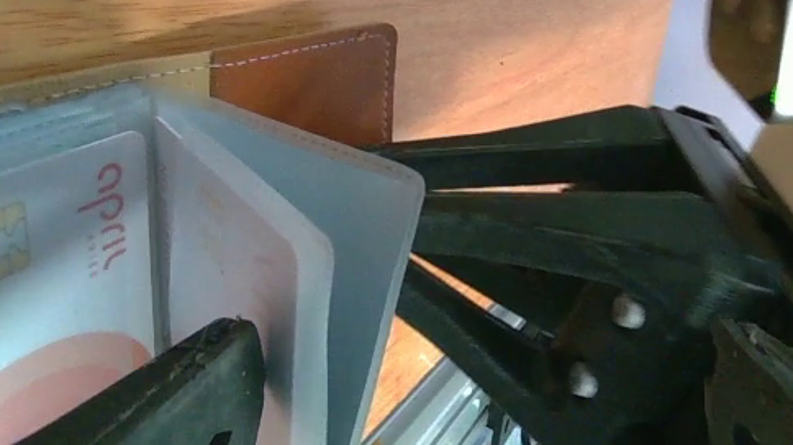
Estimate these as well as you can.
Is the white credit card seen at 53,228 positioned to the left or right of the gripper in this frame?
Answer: Left.
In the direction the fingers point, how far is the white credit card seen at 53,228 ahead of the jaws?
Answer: 10mm.
